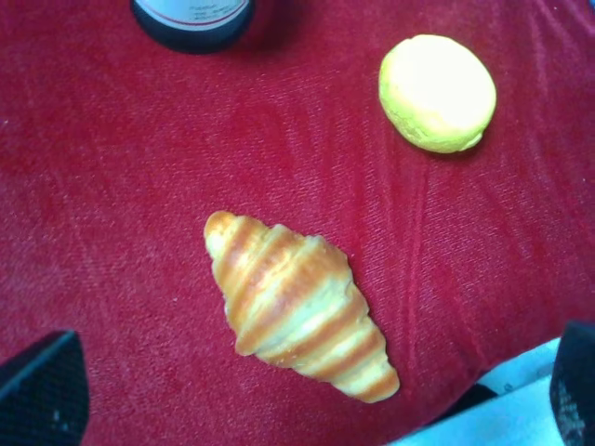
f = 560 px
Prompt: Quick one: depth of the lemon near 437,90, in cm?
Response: 35.7 cm

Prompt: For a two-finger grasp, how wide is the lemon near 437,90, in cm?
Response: 8.1 cm

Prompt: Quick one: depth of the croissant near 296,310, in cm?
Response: 32.1 cm

